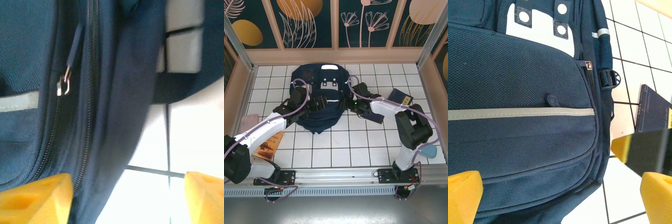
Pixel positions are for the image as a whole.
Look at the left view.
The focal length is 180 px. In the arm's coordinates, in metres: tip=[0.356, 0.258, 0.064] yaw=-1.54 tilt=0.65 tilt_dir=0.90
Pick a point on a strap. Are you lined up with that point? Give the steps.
Strap: pixel (217, 46)
Spot straight below the gripper: (162, 155)
Offset right in the picture ≈ 0.036 m
Offset up in the picture ≈ 0.073 m
Picture right, in the arm's axes = (cos(yaw), sin(yaw)) = (cos(-1.54), sin(-1.54)) = (0.031, -1.000)
Picture up, in the arm's axes = (-sin(yaw), cos(yaw)) = (1.000, 0.031)
Move = offset right × picture right + offset up × picture up = 0.036 × (0.031, -1.000) + 0.073 × (1.000, 0.031) = (0.074, -0.034) m
Target = tip + move = (0.356, 0.258) + (0.074, -0.034) = (0.430, 0.224) m
Length of the move = √(0.074² + (-0.034)²) = 0.081 m
Lined up (within 0.02 m)? 0.081 ≥ 0.02, so no
